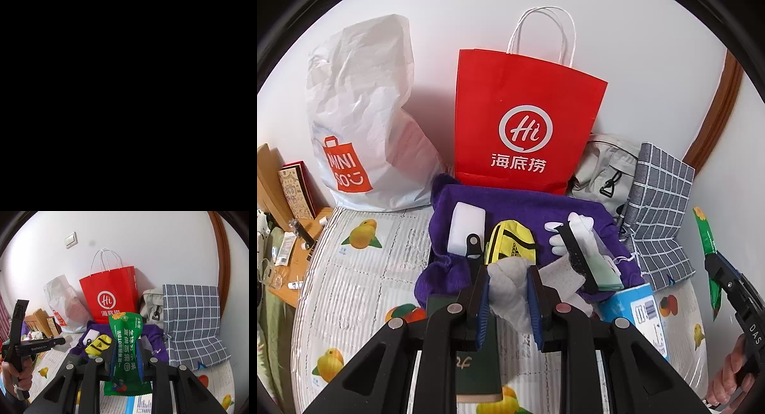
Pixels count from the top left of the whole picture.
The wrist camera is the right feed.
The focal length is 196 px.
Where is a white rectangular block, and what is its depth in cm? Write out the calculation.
Location: (466, 229)
Opposite edges: (450, 227), (484, 232)
Size in the image = sqrt((484 - 450)^2 + (232 - 227)^2) = 34 px
Actual size: about 5.2 cm
Distance = focal length * actual size / size in the image = 196 * 5.2 / 34 = 30.0 cm
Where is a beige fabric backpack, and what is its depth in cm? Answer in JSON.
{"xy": [603, 172], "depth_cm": 37.4}
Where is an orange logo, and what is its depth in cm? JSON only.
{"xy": [348, 169], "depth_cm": 20.5}
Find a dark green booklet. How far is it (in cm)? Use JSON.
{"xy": [476, 359], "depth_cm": 16.0}
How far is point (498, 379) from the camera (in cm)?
15.1
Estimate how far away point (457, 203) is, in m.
0.342
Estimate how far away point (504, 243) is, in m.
0.273
